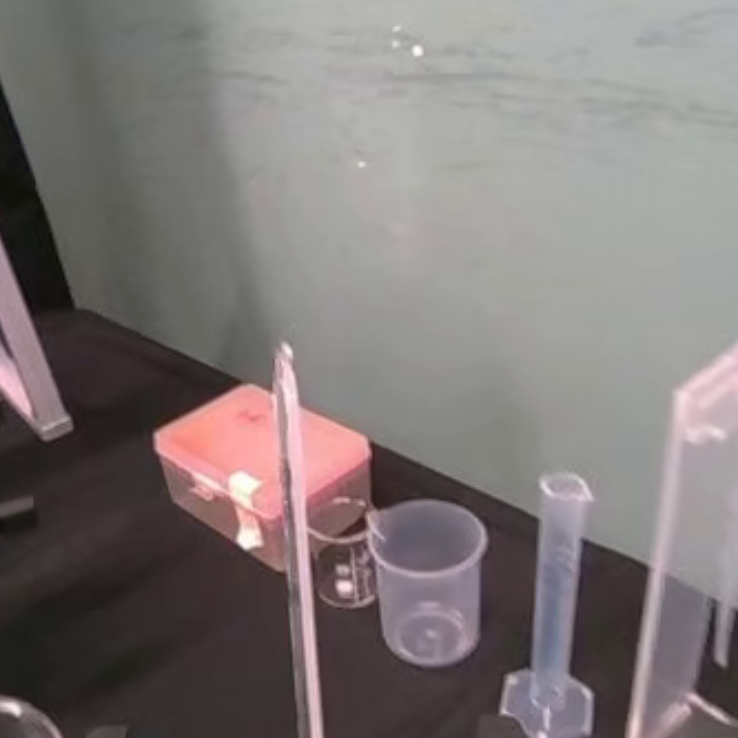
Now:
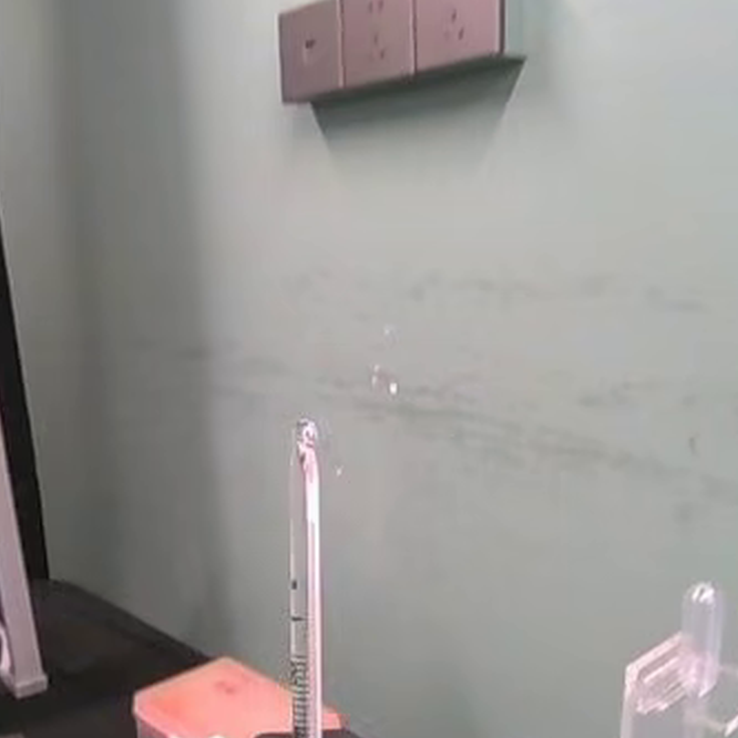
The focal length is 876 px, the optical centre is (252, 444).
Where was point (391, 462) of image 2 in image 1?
[419, 140]
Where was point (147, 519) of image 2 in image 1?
[167, 230]
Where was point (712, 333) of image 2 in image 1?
out of view
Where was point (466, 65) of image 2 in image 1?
out of view
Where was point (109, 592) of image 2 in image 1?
[142, 309]
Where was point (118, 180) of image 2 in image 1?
out of view
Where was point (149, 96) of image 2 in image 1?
out of view
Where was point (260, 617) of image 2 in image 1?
[294, 322]
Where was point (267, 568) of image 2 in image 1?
[295, 270]
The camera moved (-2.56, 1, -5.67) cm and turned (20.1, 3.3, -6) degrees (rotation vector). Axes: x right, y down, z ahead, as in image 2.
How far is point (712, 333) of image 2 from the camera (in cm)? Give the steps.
Match in image 1: out of view, so can't triangulate
Depth ≈ 64.1 cm
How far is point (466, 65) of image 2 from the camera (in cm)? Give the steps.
Match in image 1: out of view, so can't triangulate
Depth ≈ 73.3 cm
